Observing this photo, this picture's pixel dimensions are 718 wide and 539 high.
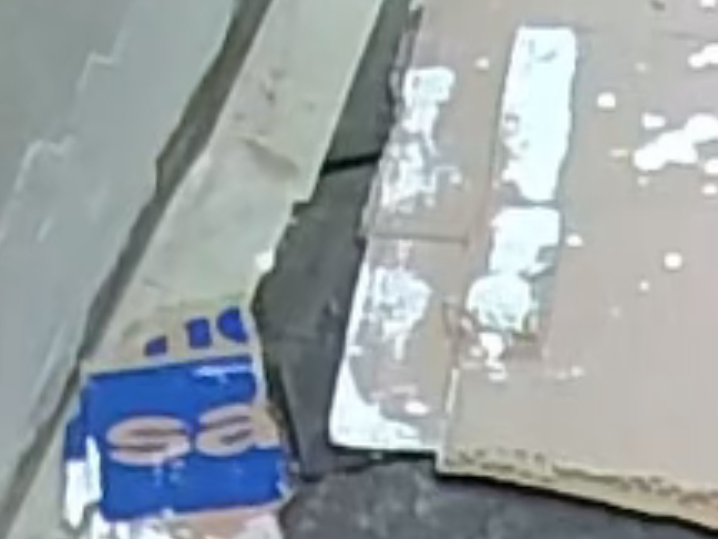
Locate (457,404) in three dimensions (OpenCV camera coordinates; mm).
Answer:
(33, 46, 642)

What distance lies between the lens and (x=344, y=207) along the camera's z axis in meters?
0.71

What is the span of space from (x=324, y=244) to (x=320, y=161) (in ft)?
0.14

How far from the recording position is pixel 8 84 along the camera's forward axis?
588 millimetres

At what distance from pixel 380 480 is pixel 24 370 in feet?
0.40

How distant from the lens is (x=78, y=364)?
66.1cm

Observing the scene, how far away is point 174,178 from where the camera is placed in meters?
0.74

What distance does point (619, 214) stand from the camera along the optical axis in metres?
0.69

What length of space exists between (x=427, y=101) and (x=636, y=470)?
20.4 cm

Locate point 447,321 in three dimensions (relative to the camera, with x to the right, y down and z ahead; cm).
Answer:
(3.1, 1.8, 66.6)

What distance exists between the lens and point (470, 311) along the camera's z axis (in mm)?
664

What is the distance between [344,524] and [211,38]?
8.68 inches

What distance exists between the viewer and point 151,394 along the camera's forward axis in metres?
0.65

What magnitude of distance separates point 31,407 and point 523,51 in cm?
25.8

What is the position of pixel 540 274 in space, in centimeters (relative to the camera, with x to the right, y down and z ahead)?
(6.5, 0.2, 67.1)

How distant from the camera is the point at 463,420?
0.64 metres

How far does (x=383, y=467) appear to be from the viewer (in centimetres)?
63.0

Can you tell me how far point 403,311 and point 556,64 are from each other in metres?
0.14
